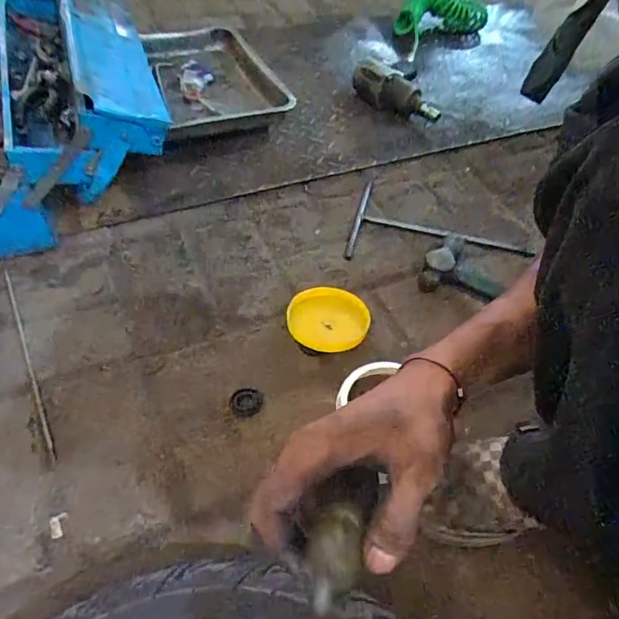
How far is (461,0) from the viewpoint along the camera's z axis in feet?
4.235

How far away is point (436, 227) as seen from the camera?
2.469 ft

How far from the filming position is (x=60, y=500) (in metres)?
0.479

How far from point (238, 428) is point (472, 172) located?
0.629 meters

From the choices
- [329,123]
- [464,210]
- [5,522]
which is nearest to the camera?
[5,522]

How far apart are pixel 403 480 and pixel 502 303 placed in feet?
0.557

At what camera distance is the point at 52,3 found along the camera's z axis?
873 mm

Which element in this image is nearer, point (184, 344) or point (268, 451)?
point (268, 451)

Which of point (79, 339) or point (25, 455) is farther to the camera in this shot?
point (79, 339)

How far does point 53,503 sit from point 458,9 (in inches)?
56.62

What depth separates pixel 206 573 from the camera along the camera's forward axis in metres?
0.358

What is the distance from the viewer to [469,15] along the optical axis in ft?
4.187

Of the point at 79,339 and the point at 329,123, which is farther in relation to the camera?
the point at 329,123

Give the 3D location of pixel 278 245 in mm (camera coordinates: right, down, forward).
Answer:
(-46, -96, 718)

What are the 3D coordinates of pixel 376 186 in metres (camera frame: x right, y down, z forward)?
(0.116, -0.210, 0.811)

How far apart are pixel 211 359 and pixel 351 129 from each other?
543 millimetres

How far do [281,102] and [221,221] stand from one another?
27.5cm

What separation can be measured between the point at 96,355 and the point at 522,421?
1.656ft

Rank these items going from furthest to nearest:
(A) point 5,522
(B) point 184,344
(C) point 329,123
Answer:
(C) point 329,123
(B) point 184,344
(A) point 5,522

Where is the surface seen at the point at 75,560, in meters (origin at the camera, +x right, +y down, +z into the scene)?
(-0.217, 0.234, 0.445)

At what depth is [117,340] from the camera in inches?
23.38

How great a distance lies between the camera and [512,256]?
716 mm

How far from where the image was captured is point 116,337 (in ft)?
1.955
